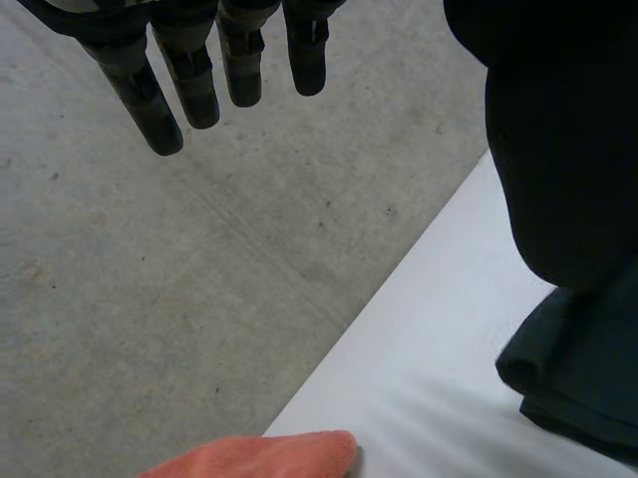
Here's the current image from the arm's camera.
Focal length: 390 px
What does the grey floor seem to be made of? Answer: Concrete
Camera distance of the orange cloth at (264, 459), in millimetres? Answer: ~339 millimetres
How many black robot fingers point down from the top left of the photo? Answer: Four
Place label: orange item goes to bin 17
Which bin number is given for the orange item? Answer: The orange item goes to bin 17.
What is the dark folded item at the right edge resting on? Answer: A smooth white surface
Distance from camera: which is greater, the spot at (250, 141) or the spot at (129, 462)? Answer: The spot at (250, 141)
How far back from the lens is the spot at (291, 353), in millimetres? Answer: ~634 millimetres
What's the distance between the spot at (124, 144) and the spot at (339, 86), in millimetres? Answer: ~383 millimetres
